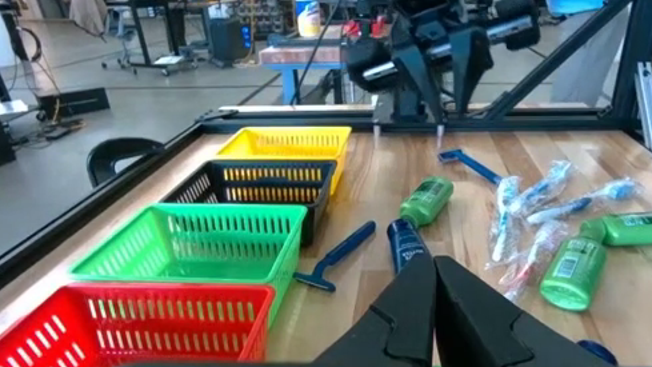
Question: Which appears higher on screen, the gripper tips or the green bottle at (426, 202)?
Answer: The green bottle at (426, 202) is higher in the photo.

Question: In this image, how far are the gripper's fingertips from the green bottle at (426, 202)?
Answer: 35.9 cm in a straight line.

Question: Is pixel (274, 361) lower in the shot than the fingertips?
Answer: Yes.

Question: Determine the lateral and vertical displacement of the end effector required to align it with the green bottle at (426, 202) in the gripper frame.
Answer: Go 2.5 cm to the right and 9.9 cm down.

